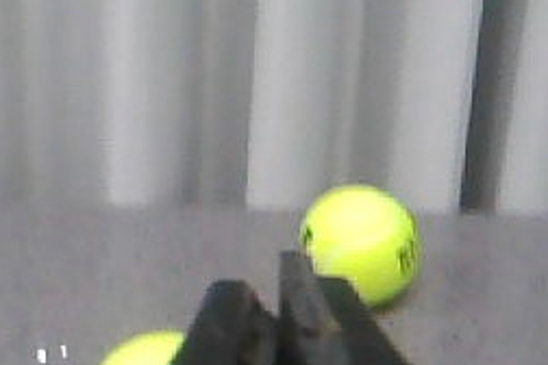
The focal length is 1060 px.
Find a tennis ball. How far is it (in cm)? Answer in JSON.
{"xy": [355, 229], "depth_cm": 58.6}
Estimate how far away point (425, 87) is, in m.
0.71
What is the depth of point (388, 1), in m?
0.70
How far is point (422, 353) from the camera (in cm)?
57.1
